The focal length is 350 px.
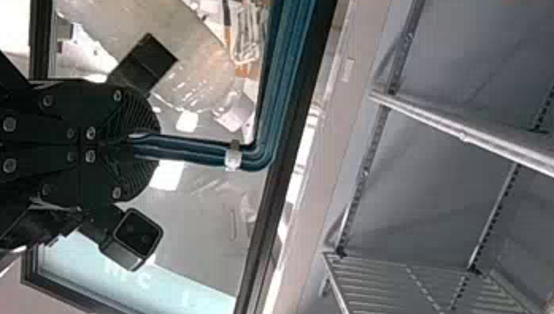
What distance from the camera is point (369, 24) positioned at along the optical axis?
19.87 inches

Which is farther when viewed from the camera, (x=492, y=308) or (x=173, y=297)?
(x=173, y=297)

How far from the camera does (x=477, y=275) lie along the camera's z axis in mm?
659

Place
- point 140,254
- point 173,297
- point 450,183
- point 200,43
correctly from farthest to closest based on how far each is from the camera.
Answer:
1. point 173,297
2. point 450,183
3. point 140,254
4. point 200,43

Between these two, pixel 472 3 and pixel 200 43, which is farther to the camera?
pixel 472 3

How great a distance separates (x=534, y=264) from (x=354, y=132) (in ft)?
1.281

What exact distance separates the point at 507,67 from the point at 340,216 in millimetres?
365

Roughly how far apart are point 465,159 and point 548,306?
0.402 m

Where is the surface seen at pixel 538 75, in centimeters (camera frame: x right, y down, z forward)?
(43.2, -13.5, 57.1)

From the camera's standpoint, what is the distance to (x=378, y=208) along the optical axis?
2.005ft

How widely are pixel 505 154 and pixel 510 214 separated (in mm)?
478

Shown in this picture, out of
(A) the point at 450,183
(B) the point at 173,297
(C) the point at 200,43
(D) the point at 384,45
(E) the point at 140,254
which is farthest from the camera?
(B) the point at 173,297

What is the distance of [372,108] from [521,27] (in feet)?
0.879

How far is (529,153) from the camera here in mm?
241

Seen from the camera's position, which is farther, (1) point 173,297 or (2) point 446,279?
(1) point 173,297

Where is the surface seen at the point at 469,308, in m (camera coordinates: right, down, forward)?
(0.346, 0.274, 0.638)

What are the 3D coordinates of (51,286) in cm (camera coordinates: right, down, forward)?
(-52.7, 30.3, 79.3)

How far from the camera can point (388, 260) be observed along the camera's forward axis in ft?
2.114

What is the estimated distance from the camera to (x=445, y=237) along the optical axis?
650 millimetres

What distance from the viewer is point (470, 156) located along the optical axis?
1.976ft

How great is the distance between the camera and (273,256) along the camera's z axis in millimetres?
642

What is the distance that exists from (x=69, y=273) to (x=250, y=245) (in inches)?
19.14

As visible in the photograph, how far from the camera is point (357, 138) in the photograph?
562mm
